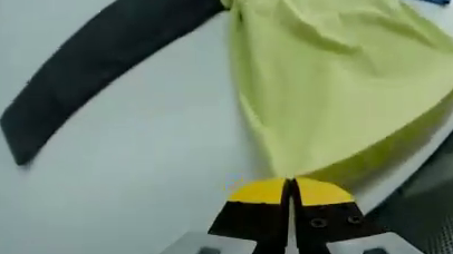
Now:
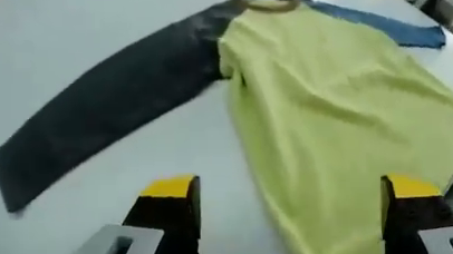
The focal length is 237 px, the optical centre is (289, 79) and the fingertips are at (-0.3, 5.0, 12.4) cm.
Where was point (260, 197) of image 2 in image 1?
[240, 112]
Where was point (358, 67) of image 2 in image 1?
[352, 7]
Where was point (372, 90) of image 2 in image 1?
[365, 29]
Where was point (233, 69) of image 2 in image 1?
[232, 1]
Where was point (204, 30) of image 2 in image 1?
out of view
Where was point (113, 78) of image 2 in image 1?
[115, 20]
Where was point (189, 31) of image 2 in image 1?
out of view
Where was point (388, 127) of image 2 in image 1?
[379, 63]
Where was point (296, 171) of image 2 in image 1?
[280, 91]
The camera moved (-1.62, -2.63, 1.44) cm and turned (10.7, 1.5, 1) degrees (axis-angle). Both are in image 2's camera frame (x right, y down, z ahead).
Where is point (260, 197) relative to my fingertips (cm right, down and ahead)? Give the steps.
Match in image 1: (240, 112)
Lens distortion: too large to triangulate
Depth by eye ≈ 17.8 cm
Right of the camera ≈ -2.4 cm
Down from the camera ≈ 9.8 cm
Offset = (right, down, depth) − fingertips = (-2.4, 9.8, 17.8) − (-0.3, 5.0, 12.4) = (-2.1, 4.8, 5.4) cm
If I closed now, would that point be between the fingertips? no
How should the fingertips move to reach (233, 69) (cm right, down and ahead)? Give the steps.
Match in image 1: (232, 1)
Lens distortion: too large to triangulate
Depth by eye ≈ 26.9 cm
Right of the camera = (x − centre x) × depth ÷ focal length = (233 − 289) × 26.9 ÷ 237 = -6.4 cm
Down from the camera = (y − centre y) × depth ÷ focal length = (69 − 79) × 26.9 ÷ 237 = -1.1 cm
Offset = (right, down, depth) − fingertips = (-6.4, -1.1, 26.9) − (-0.3, 5.0, 12.4) = (-6.1, -6.1, 14.5) cm
If I closed now, would that point be between the fingertips? no
